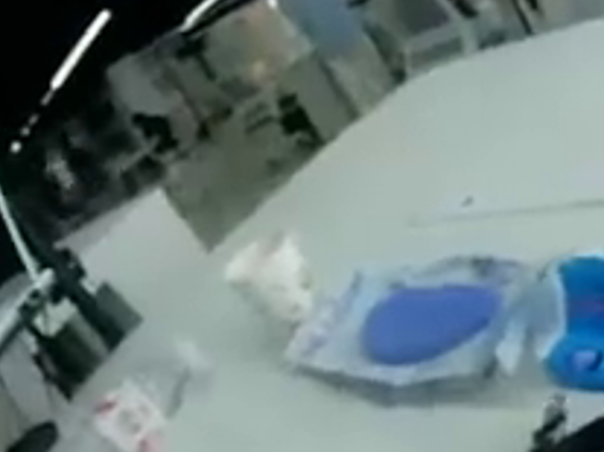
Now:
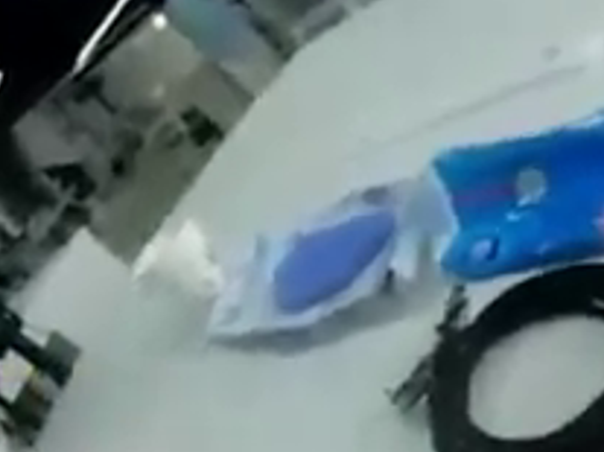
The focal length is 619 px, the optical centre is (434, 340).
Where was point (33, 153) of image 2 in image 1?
[123, 96]
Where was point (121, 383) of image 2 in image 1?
[183, 376]
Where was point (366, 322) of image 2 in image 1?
[457, 398]
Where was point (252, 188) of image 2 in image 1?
[350, 211]
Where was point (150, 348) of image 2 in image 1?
[218, 347]
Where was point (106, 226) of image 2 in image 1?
[178, 184]
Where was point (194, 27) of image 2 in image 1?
[308, 19]
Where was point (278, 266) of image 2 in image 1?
[371, 311]
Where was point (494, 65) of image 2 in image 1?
out of view
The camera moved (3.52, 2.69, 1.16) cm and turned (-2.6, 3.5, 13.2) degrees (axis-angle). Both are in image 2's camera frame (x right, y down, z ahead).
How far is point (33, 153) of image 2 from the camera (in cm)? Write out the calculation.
Match in image 1: (123, 96)
Lens distortion: too large to triangulate
Depth ≈ 438.9 cm
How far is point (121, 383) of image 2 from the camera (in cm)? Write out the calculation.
Match in image 1: (183, 376)
Lens distortion: too large to triangulate
Depth ≈ 58.9 cm
